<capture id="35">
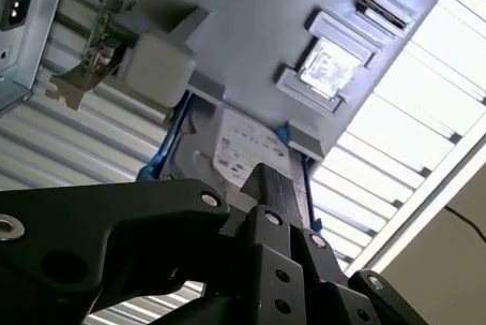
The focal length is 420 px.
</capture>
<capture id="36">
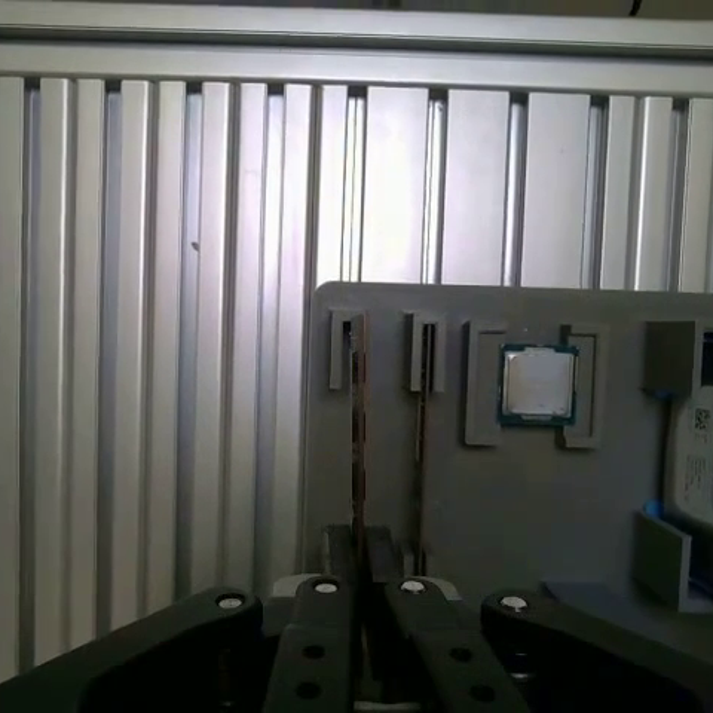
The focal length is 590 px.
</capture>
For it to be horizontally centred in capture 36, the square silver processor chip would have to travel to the left.
